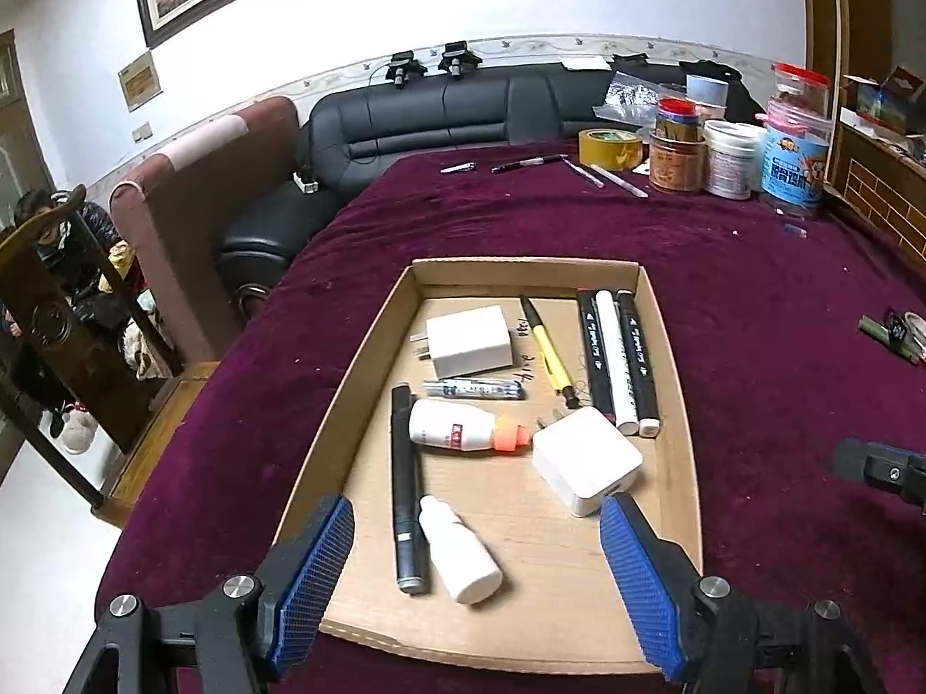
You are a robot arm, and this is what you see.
If a box is put right beside the yellow pen located at [552, 359] on its left-hand side in the picture, is it horizontally closer to the black pen located at [405, 484] than the yellow pen located at [552, 359] is?
(1) no
(2) yes
2
After mirroring the image horizontally, which of the two has the larger x coordinate, the yellow pen located at [552, 359] or the black pen located at [405, 484]?
(1) the black pen
(2) the yellow pen
1
